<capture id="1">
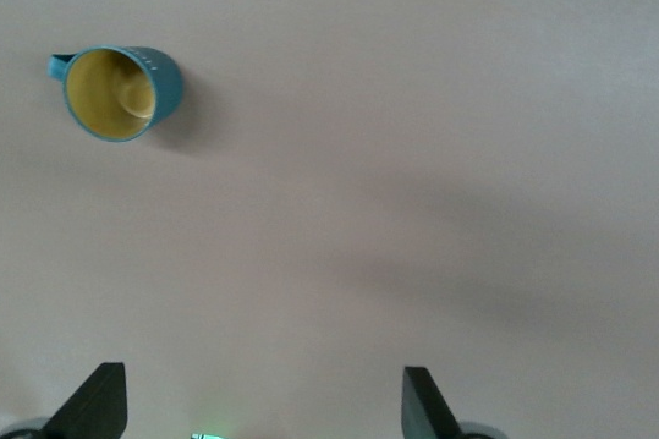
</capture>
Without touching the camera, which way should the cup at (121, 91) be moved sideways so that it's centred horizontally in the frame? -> right
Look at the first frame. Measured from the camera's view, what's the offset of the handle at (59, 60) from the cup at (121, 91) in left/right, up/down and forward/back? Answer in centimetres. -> 2.7 left, 1.0 up and 7.7 back
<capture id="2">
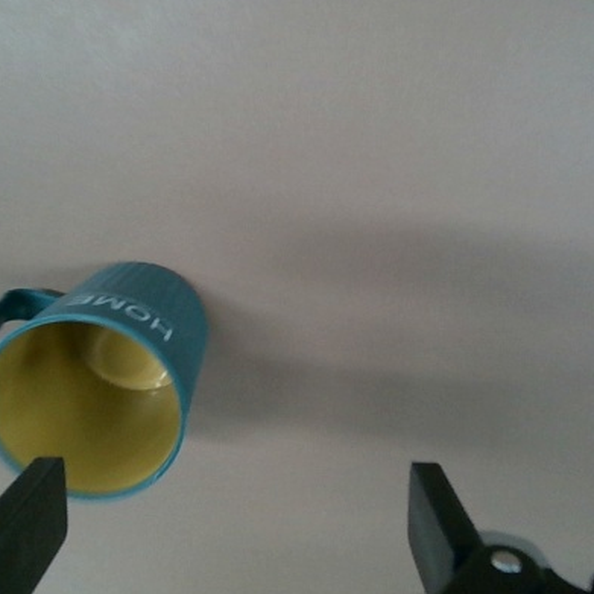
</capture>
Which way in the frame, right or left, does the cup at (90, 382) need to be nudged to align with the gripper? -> right
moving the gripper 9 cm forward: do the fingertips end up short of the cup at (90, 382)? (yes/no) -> Yes
